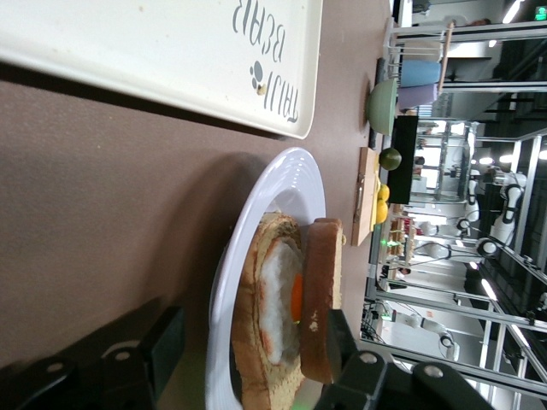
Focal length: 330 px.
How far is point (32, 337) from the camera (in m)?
0.108
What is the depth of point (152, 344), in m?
0.121
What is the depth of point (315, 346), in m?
0.193
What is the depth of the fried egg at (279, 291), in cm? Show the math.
Physical size ≈ 8.5 cm
Endpoints: (277, 364), (282, 237)
Size in pixels = sqrt((282 - 277)^2 + (364 - 237)^2) = 127 px
Distance = focal length * physical size / size in pixels = 330 * 8.5 / 127 = 22.1 cm
